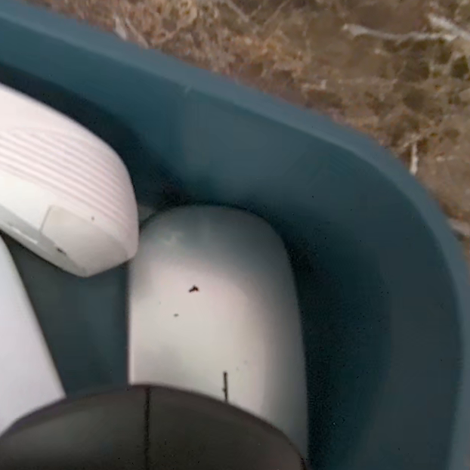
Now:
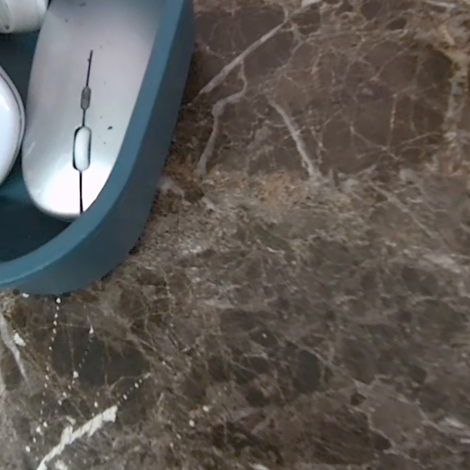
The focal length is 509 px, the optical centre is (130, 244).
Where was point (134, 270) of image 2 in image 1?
out of view
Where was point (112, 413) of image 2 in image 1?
out of view
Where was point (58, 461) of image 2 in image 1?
out of view
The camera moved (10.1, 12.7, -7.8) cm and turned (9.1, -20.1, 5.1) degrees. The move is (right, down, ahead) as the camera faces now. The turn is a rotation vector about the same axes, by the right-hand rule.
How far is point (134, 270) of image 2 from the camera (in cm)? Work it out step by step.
Same point in image 1: out of view, so can't triangulate
Depth ≈ 20.3 cm
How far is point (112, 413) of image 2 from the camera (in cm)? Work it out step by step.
Same point in image 1: out of view, so can't triangulate
Depth ≈ 19.1 cm
